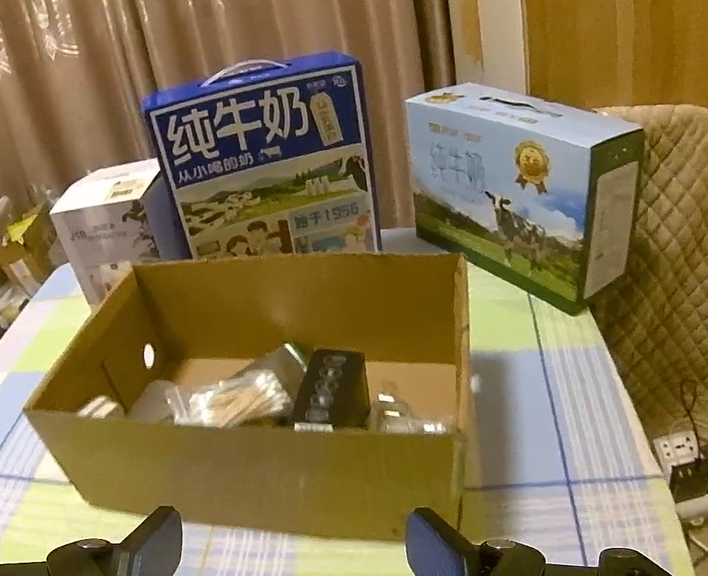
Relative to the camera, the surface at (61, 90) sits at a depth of 1482 mm.
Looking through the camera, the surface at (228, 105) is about 523 mm away.
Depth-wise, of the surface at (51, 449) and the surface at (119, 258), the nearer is the surface at (51, 449).
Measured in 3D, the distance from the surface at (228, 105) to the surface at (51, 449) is 362 mm.
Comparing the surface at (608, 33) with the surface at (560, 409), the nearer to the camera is the surface at (560, 409).
